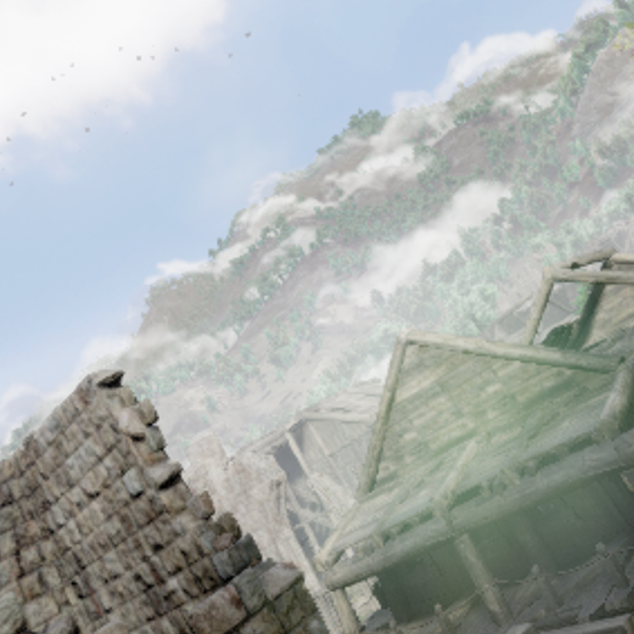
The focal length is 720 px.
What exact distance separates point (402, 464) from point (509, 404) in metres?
3.91

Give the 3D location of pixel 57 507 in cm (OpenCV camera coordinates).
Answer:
(-465, 333, 1312)

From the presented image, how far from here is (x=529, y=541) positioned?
55.8 ft

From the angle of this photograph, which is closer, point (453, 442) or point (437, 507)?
point (437, 507)

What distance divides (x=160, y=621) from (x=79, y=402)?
142 inches

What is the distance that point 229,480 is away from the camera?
36.7 meters

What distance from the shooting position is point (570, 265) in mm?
26454

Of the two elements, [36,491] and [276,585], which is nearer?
[276,585]

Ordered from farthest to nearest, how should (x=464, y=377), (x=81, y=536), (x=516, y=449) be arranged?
1. (x=464, y=377)
2. (x=516, y=449)
3. (x=81, y=536)

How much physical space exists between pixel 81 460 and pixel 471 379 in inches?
375

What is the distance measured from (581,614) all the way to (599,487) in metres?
3.10

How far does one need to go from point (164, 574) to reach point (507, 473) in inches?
284

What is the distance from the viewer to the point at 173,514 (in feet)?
35.7

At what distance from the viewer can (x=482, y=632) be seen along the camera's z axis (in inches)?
625

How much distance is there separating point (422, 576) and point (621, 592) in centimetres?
667

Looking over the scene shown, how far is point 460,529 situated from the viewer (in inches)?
631

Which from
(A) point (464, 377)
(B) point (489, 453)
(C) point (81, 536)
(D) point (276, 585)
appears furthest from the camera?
(A) point (464, 377)

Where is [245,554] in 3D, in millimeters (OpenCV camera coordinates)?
(-1006, 3221, 10336)

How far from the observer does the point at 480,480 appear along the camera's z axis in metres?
15.9

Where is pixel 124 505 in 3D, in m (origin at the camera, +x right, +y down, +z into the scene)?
(-3.05, 2.91, 11.62)

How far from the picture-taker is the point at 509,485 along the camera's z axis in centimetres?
1508

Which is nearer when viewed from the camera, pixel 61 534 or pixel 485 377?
pixel 61 534

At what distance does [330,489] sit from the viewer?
110ft
